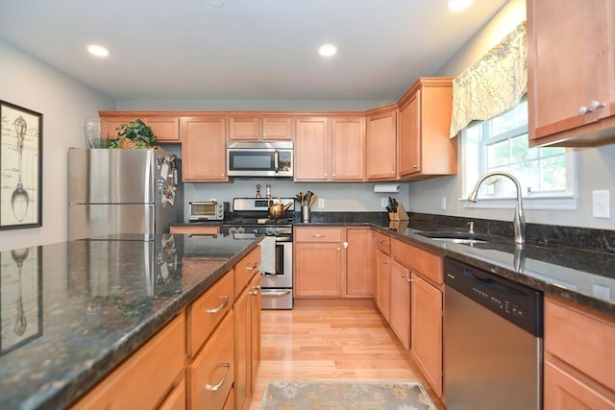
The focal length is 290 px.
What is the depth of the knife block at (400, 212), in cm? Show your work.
Edge pixels: (389, 216), (408, 216)
Actual size: about 23.3 cm
Size in the image = 408 - 389 = 19 px
Distance from the camera = focal length * actual size / size in the image = 290 * 23.3 / 19 = 355.6 cm
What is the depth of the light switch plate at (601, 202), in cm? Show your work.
Edge pixels: (601, 190), (601, 218)
Actual size: about 12.6 cm
Size in the image = 218 - 190 = 28 px
Distance from the camera = focal length * actual size / size in the image = 290 * 12.6 / 28 = 130.5 cm
